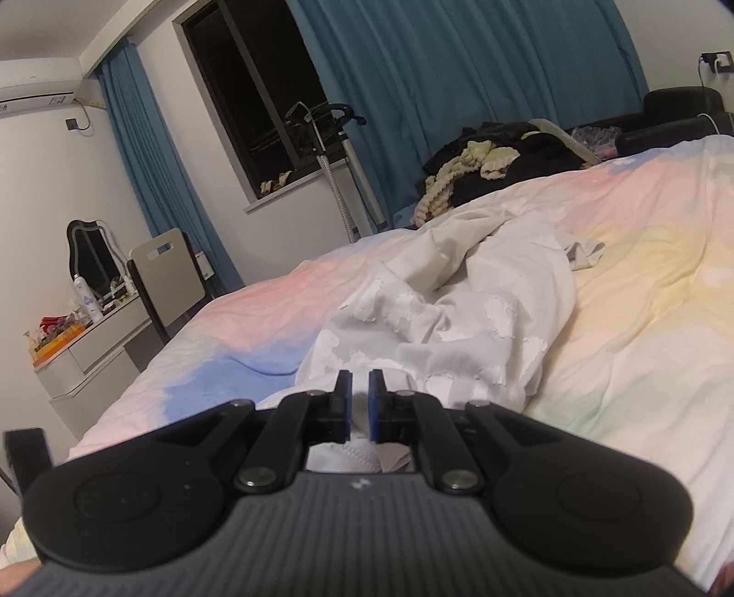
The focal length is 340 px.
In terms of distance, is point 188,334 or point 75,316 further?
point 75,316

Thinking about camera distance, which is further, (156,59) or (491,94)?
(156,59)

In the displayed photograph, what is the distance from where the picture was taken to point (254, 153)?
186.0cm

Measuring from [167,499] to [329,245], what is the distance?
6.089 ft

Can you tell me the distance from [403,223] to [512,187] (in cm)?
81.8

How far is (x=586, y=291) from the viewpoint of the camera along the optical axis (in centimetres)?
27.5

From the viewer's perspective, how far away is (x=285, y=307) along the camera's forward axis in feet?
1.915

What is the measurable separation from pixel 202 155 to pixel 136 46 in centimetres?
107.6

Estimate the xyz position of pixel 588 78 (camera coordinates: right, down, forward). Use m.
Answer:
(1.147, -1.088, 1.153)

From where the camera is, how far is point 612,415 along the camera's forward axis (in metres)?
0.157

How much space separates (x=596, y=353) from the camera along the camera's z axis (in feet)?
0.677

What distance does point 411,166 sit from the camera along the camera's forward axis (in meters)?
1.576

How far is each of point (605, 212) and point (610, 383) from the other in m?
0.321

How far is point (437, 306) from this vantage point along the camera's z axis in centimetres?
24.4

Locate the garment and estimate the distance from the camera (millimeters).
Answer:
(464, 316), 234 millimeters

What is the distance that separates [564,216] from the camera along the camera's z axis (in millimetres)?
443

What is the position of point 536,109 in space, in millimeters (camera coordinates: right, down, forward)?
(854, -899, 1302)

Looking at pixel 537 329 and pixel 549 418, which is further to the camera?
pixel 537 329
